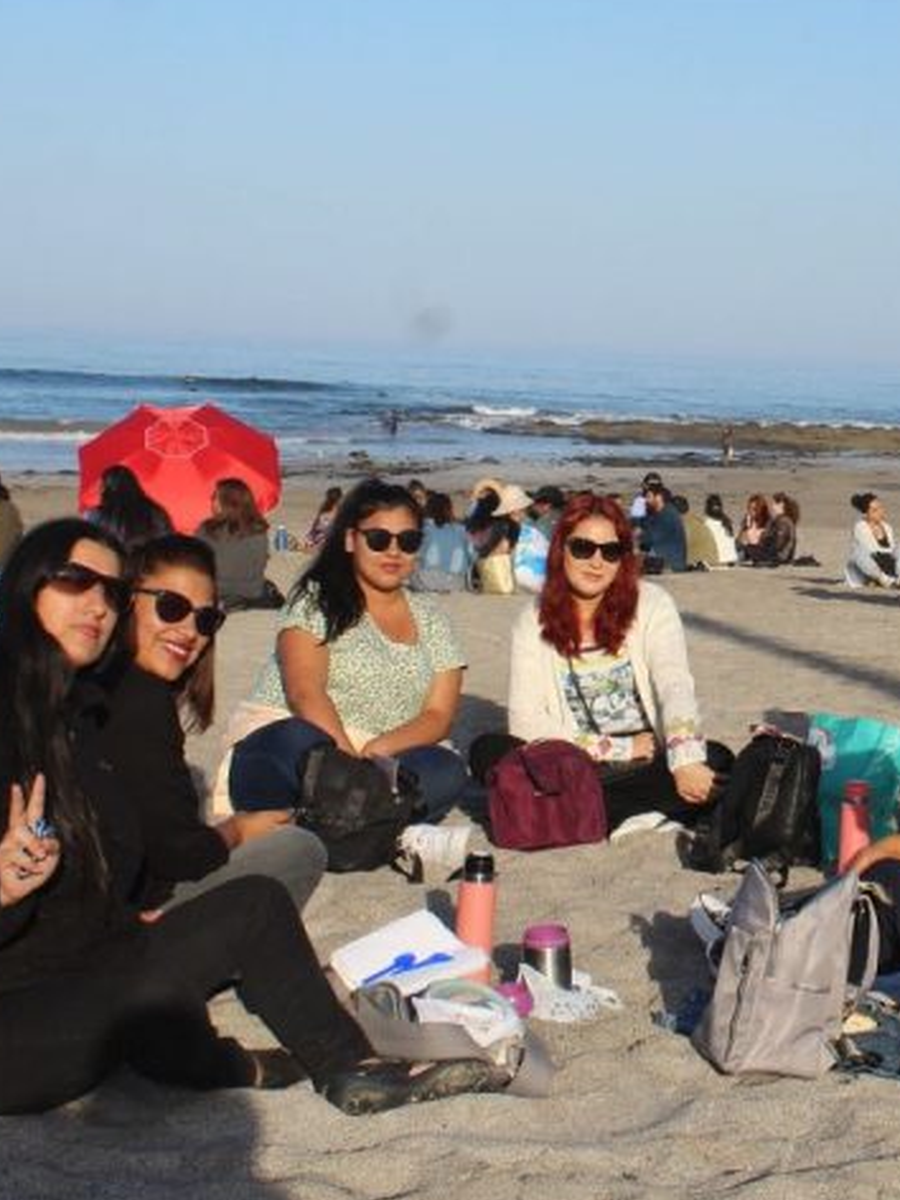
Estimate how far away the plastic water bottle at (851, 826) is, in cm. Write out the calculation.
Edges: (851, 780), (851, 867)
Actual size parallel to the image plane ~ 25.5 cm
Size in pixels = 867 - 780 = 87 px
Focal length ~ 2060 px
Distance = focal length * actual size / size in pixels = 2060 * 25.5 / 87 = 603.8 cm
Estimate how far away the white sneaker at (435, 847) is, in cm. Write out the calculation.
Edges: (393, 863), (488, 845)
Actual size parallel to the image plane ~ 30.9 cm
Size in pixels = sqrt((488 - 393)**2 + (863 - 845)**2) = 97 px
Distance = focal length * actual size / size in pixels = 2060 * 30.9 / 97 = 656.2 cm
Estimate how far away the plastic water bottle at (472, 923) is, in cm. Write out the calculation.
Edges: (480, 851), (480, 978)
Actual size parallel to the image plane ~ 32.2 cm
Size in pixels = 978 - 851 = 127 px
Distance = focal length * actual size / size in pixels = 2060 * 32.2 / 127 = 522.3 cm
